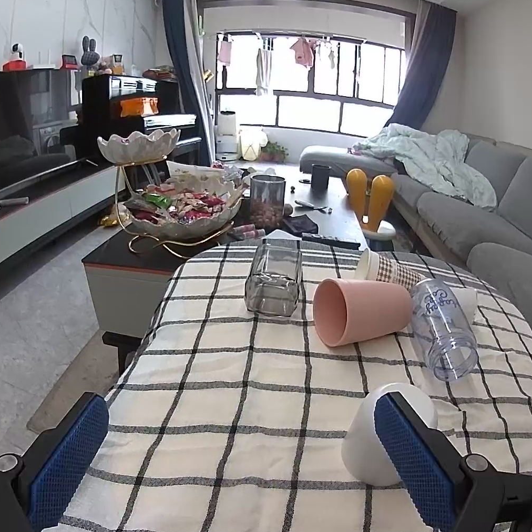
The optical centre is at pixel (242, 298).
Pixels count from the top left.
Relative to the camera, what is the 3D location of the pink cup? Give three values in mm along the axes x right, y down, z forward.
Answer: 110, 6, 311
